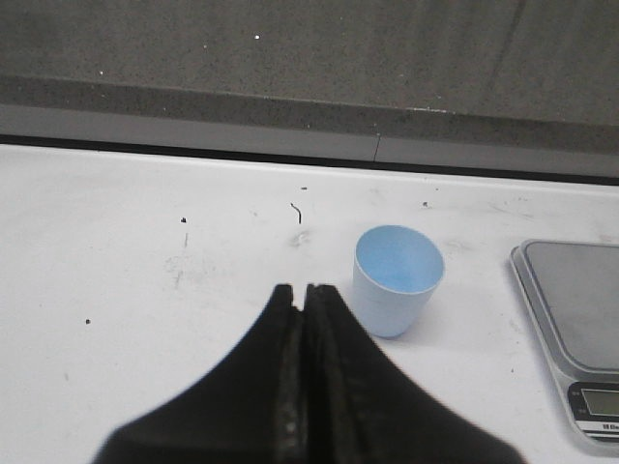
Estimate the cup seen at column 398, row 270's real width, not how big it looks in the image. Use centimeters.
7.3
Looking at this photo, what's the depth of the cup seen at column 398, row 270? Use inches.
17.8
